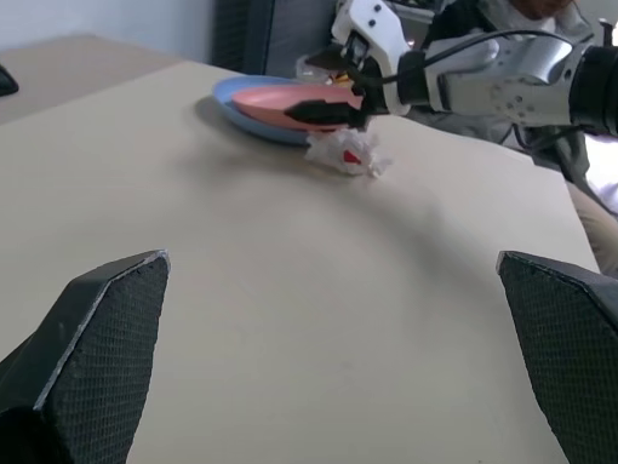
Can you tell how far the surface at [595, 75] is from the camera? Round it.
0.35 metres.
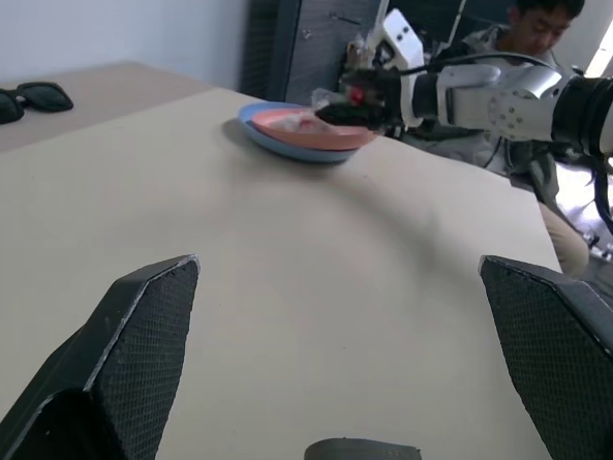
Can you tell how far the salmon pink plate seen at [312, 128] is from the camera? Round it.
0.55 metres.
